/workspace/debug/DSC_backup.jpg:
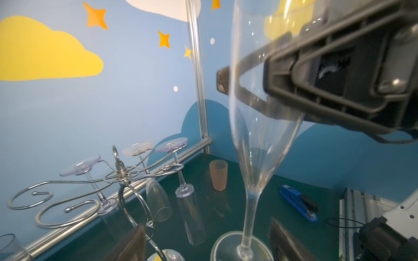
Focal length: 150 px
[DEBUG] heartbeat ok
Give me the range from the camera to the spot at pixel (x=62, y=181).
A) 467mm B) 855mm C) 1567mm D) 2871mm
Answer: A
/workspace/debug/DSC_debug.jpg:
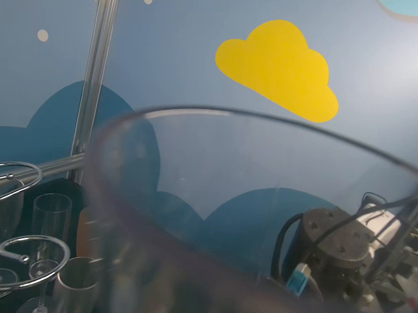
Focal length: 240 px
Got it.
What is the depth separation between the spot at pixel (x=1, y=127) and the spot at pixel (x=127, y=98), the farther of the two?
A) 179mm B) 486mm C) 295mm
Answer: A
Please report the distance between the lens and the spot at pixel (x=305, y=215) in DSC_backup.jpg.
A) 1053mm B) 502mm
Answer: B
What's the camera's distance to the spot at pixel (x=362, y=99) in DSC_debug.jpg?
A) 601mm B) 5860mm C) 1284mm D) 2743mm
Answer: A
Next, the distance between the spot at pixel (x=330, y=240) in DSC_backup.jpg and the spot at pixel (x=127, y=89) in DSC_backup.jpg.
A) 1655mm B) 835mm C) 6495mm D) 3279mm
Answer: B
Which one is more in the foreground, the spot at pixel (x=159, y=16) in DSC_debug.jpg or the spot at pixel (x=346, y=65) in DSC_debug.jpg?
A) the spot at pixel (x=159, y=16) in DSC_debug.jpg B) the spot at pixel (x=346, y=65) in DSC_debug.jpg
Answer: B
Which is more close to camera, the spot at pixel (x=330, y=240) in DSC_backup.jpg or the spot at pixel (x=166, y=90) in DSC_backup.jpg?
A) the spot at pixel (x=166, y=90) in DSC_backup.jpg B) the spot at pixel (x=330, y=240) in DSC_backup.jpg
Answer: B
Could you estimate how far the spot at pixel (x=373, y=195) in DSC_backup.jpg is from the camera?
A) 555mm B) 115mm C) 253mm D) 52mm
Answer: A
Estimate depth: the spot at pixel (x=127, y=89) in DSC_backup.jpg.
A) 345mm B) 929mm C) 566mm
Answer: C
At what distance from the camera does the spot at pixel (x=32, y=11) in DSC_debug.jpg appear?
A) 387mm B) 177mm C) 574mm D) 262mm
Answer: C
